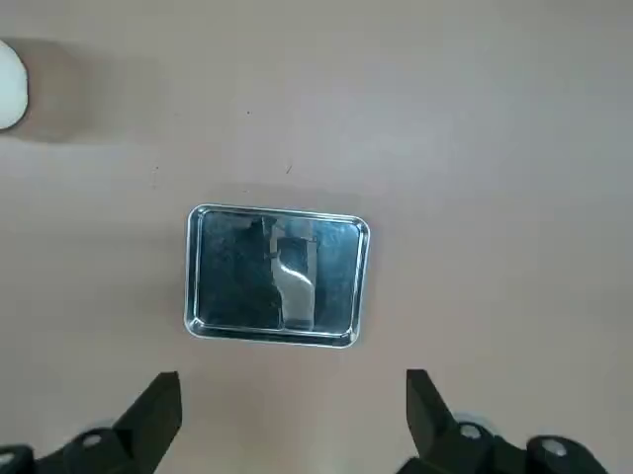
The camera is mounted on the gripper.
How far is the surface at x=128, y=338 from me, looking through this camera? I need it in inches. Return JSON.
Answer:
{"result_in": 23.4}
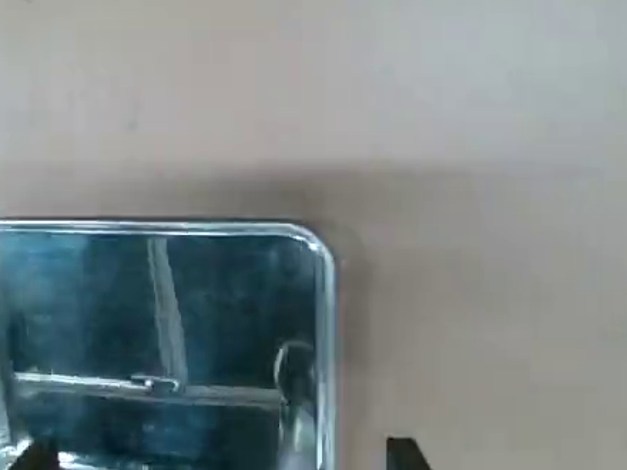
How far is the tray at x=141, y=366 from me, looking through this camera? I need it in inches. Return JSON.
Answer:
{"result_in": 14.4}
